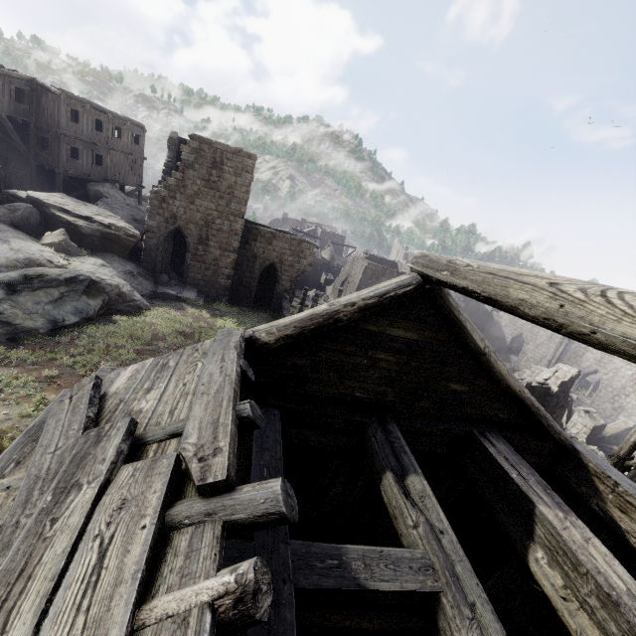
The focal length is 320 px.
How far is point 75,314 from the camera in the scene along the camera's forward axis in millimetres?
13578

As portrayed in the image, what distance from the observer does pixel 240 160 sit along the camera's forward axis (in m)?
20.8

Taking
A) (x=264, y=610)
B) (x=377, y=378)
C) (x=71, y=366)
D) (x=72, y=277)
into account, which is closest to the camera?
(x=264, y=610)

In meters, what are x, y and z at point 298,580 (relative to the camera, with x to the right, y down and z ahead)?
(-0.17, 2.31, 2.80)

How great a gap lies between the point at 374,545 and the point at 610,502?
15.6 feet

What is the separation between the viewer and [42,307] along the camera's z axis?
12.6 metres

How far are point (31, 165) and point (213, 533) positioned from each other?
114 ft

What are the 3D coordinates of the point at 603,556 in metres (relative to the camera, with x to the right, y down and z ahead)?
(3.57, 2.98, 3.98)

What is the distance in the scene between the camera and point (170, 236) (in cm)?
2227

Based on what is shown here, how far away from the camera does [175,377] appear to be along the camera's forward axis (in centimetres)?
386

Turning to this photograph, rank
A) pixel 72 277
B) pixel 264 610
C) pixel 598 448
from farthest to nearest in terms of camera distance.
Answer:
pixel 598 448 → pixel 72 277 → pixel 264 610

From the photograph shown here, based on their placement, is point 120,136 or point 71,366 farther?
point 120,136

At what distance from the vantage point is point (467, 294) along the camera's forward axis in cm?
376

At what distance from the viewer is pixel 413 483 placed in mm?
4301

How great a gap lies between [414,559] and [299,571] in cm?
127

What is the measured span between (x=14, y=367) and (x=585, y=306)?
43.9ft

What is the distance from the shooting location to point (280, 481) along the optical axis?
2174 mm

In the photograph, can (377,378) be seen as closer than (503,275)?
No

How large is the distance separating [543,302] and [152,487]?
3.30 m

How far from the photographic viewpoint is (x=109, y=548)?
191 centimetres

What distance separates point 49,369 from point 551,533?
42.3ft

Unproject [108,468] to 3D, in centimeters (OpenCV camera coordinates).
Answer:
(-157, 113, 238)

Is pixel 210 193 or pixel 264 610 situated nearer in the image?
pixel 264 610
